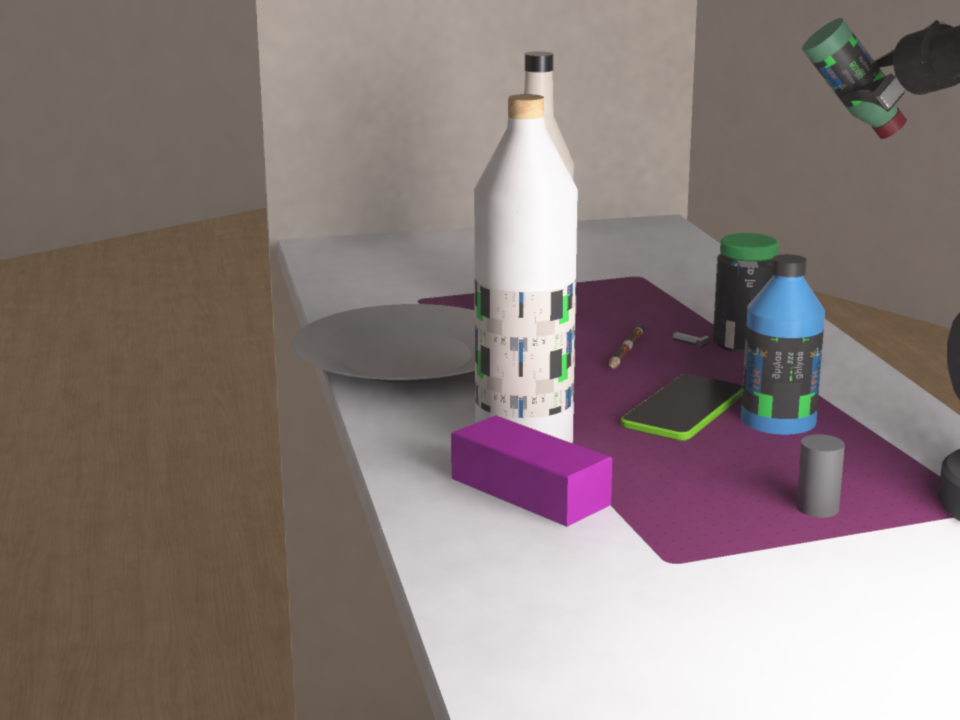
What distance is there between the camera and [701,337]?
1.596 meters

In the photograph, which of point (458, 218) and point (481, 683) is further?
point (458, 218)

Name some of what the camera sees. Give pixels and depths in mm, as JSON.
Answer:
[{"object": "pen", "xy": [626, 346], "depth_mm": 1543}, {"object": "hex key", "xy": [691, 339], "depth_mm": 1572}]

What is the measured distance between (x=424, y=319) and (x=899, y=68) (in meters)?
0.580

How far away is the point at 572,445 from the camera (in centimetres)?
121.4

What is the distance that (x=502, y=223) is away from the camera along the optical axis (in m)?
1.225

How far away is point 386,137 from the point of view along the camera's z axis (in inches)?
77.20

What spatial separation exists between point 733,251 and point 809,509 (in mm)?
402

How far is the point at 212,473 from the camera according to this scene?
316.3 cm

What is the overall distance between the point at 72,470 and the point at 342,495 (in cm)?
125.9

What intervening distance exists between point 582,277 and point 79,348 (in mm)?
2420

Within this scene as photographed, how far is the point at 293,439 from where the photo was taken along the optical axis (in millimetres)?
2078

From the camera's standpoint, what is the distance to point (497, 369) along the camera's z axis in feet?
4.174

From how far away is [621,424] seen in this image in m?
1.363

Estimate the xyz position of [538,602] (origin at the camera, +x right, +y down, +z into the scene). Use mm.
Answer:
(42, 175, 1060)

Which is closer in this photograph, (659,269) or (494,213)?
(494,213)

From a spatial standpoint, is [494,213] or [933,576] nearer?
[933,576]

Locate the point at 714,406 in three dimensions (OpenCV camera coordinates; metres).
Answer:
(0.221, 0.044, 1.388)
